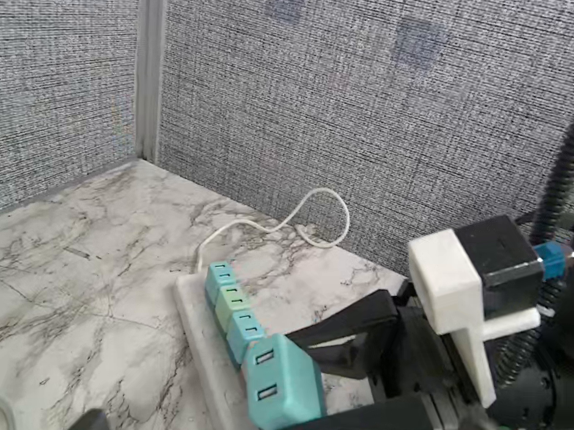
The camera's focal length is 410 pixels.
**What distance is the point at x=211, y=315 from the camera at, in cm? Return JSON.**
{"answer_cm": 49.6}

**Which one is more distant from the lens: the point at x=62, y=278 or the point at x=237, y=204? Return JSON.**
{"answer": "point at x=237, y=204"}

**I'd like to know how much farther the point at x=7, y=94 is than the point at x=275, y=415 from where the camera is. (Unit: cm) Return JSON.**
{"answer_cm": 39.2}

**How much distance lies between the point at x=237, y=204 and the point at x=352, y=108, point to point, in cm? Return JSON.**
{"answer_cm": 26.4}

